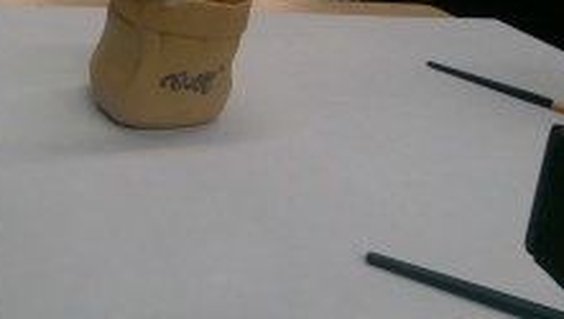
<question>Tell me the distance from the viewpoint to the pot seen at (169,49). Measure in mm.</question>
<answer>279 mm</answer>
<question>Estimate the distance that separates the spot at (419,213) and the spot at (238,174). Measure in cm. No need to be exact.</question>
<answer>10 cm</answer>
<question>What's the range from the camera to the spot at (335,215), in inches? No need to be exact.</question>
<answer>11 in</answer>
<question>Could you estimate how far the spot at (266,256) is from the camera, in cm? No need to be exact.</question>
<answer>25 cm</answer>
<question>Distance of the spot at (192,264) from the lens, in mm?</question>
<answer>230 mm</answer>
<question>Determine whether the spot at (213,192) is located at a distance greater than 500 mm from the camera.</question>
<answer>no</answer>
